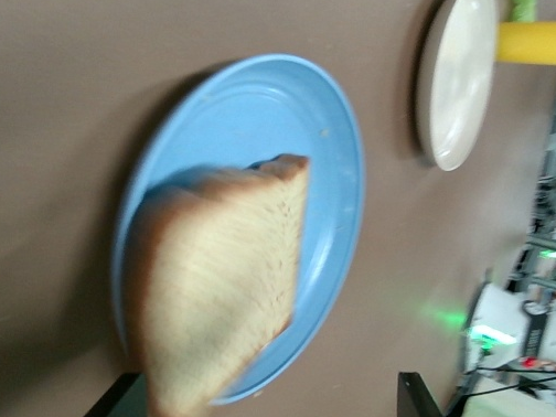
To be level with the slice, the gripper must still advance four centimetres.
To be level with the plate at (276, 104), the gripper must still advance ten centimetres.
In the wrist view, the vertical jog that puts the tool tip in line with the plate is twelve centimetres up.
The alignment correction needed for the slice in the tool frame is three centimetres to the left and three centimetres up.
